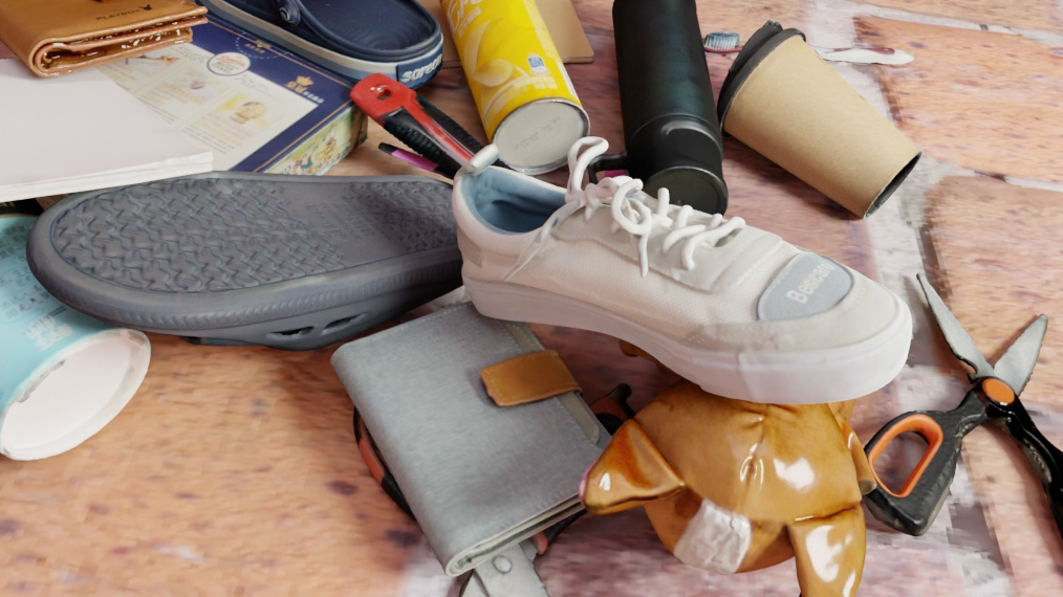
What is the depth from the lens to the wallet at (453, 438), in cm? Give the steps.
Opposite edges: (409, 320), (529, 537)
Physical size across the line of sight ≈ 12.4 cm
Apparent size = √((529 − 409)² + (537 − 320)²) = 248 px
Focal length ≈ 960 px
Distance = focal length × physical size / apparent size = 960 × 12.4 / 248 = 48.0 cm
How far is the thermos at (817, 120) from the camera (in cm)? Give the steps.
Opposite edges: (733, 60), (907, 175)
Physical size across the line of sight ≈ 14.7 cm
Apparent size = √((907 − 733)² + (175 − 60)²) = 209 px
Distance = focal length × physical size / apparent size = 960 × 14.7 / 209 = 67.5 cm
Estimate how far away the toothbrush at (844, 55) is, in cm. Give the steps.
Opposite edges: (704, 41), (913, 57)
Physical size across the line of sight ≈ 17.7 cm
Apparent size = √((913 − 704)² + (57 − 41)²) = 210 px
Distance = focal length × physical size / apparent size = 960 × 17.7 / 210 = 80.9 cm
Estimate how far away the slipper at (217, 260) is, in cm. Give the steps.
Opposite edges: (27, 252), (460, 266)
Physical size across the line of sight ≈ 23.2 cm
Apparent size = √((460 − 27)² + (266 − 252)²) = 433 px
Distance = focal length × physical size / apparent size = 960 × 23.2 / 433 = 51.4 cm
